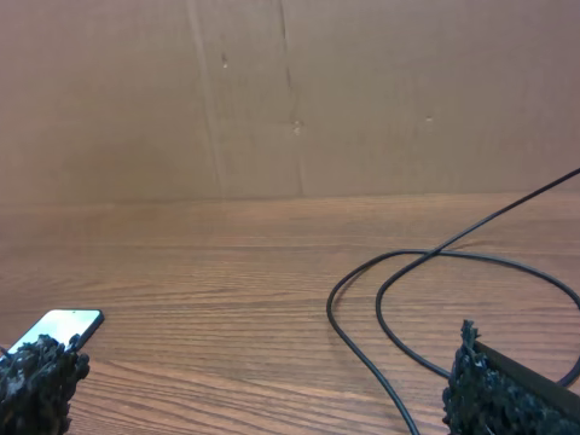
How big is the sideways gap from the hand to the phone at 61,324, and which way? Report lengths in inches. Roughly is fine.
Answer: left 9
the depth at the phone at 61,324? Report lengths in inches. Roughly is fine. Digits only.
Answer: 17
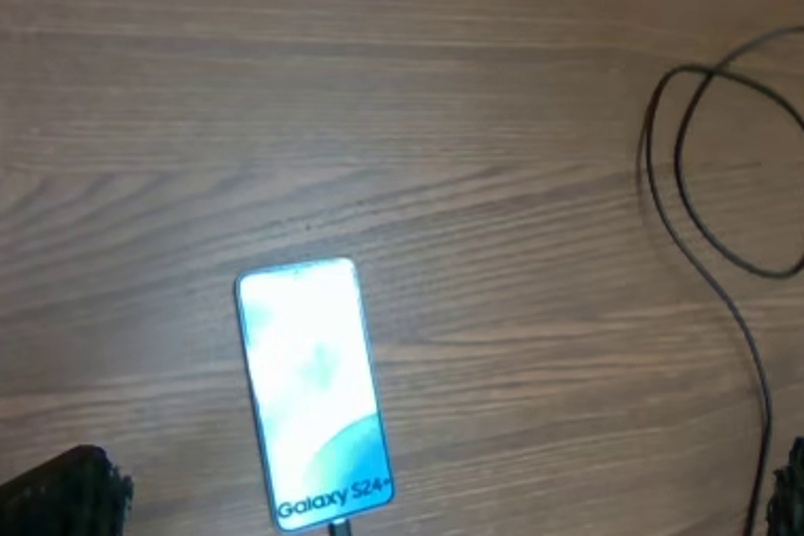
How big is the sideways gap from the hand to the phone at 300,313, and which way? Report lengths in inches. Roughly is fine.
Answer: left 4
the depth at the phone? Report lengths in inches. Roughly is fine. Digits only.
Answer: 17
